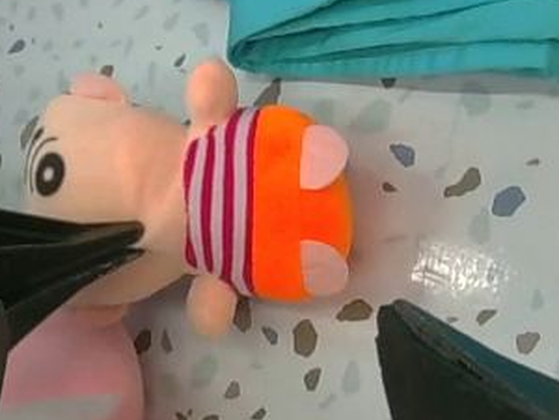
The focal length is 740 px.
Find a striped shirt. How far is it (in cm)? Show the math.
Location: (220, 159)
Edge pixels: (216, 276), (222, 125)
Size in the image = sqrt((222 - 216)^2 + (276 - 125)^2) = 151 px
True size ≈ 7.1 cm
Depth = focal length * true size / size in the image = 740 * 7.1 / 151 = 34.8 cm
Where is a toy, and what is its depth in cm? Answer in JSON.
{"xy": [237, 195], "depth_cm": 32.7}
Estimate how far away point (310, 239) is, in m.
0.324
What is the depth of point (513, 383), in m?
0.097
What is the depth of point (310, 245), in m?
0.324
